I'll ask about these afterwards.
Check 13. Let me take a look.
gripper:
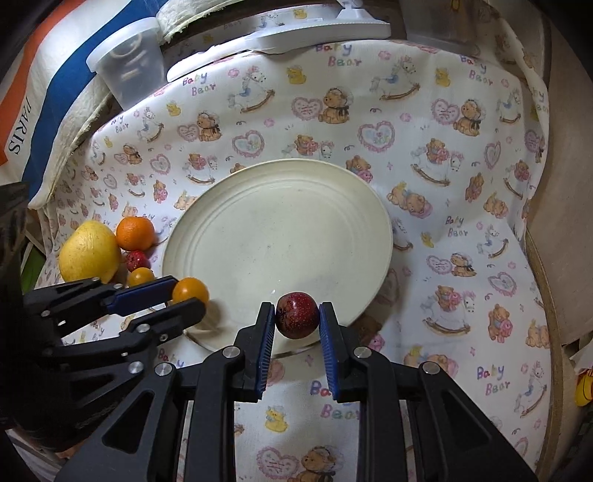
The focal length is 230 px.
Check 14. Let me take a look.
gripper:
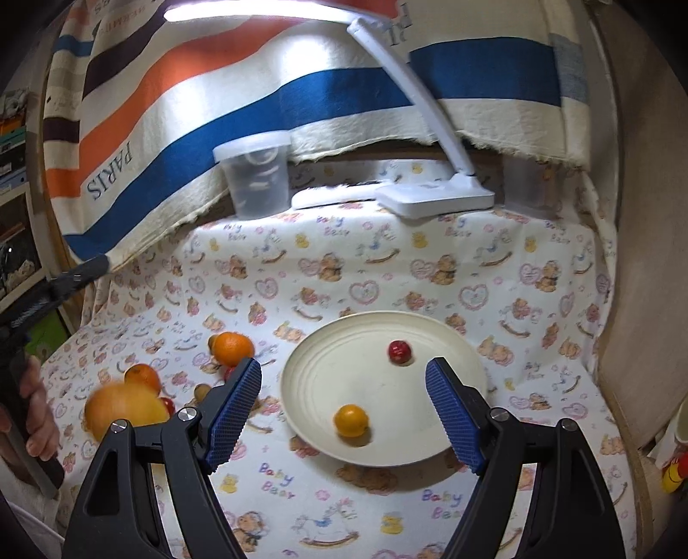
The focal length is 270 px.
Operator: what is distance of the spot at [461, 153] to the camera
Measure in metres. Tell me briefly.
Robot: Estimated at 0.25 meters.
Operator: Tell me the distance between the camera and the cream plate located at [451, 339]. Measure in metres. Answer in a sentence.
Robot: It's about 0.26 meters away.
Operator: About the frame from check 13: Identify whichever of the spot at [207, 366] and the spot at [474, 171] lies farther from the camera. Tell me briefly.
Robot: The spot at [474, 171], I'd say.
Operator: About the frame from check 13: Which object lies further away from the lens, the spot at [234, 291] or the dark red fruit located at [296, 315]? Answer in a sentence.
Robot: The spot at [234, 291] lies farther out.
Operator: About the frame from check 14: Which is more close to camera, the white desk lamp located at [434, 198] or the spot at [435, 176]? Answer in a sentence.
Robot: That would be the white desk lamp located at [434, 198].
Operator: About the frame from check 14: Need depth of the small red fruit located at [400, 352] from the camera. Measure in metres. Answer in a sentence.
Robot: The depth is 0.26 meters.
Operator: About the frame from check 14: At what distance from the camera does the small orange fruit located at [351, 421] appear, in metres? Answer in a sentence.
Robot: I'd say 0.19 meters.
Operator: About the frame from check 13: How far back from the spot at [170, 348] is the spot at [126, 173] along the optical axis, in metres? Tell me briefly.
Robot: About 0.10 meters further away.
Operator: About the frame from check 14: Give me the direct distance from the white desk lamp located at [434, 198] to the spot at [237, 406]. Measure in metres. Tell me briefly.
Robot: Roughly 0.24 meters.
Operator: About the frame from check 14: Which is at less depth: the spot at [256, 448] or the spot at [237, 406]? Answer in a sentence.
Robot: Pretty sure it's the spot at [237, 406].
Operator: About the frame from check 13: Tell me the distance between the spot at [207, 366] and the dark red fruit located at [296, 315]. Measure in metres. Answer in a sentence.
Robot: I'd say 0.05 meters.
